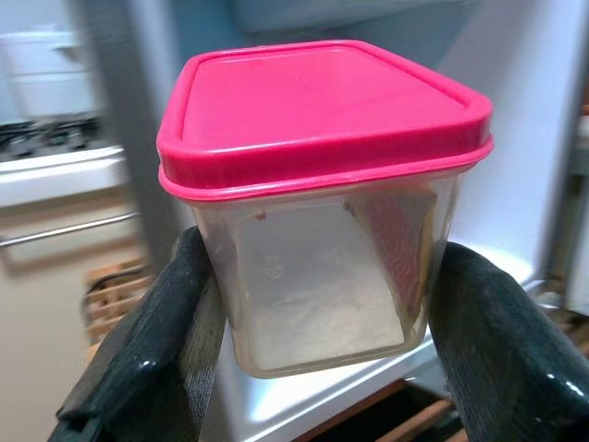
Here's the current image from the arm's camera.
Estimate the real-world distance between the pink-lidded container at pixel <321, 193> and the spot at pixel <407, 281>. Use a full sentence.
The Euclidean distance from the pink-lidded container at pixel <321, 193> to the spot at pixel <407, 281> measures 1.4 inches.
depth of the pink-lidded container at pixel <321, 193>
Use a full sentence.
The camera sees the pink-lidded container at pixel <321, 193> at a depth of 2.6 inches.
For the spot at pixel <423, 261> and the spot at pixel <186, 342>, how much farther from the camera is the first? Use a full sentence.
Relative to the camera, the spot at pixel <423, 261> is deeper than the spot at pixel <186, 342> by 0.9 inches.
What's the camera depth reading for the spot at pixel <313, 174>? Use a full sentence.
The distance between the camera and the spot at pixel <313, 174> comes out to 2.5 inches.
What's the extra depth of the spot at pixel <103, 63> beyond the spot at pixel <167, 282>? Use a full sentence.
The spot at pixel <103, 63> is more remote from the camera than the spot at pixel <167, 282> by 3.1 inches.
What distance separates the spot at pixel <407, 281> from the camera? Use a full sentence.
The z-distance from the camera to the spot at pixel <407, 281> is 3.4 inches.
